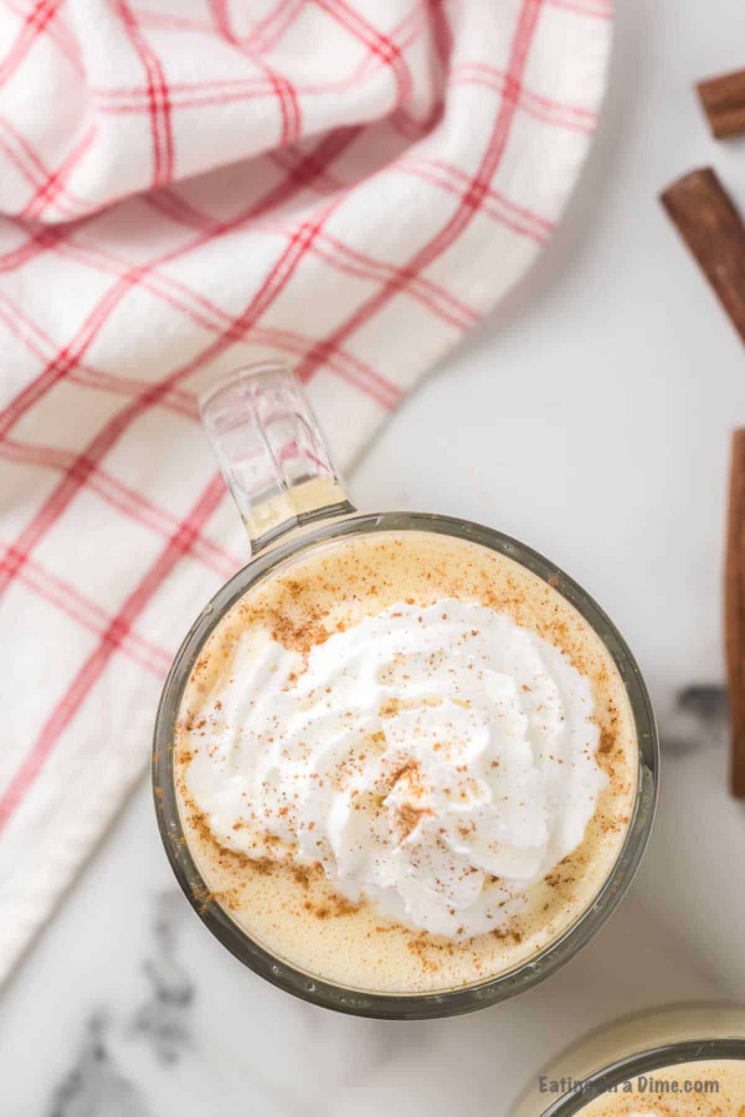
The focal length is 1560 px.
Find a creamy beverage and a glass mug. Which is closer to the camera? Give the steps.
Creamy beverage: at (403, 762), depth ≈ 25.1 cm
Glass mug: at (290, 529), depth ≈ 27.6 cm
Comparison: 25.1 < 27.6
Answer: creamy beverage
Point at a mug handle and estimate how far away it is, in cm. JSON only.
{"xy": [270, 452], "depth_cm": 28.0}
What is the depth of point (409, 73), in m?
0.304
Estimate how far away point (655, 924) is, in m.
0.302
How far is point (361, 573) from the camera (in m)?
0.267
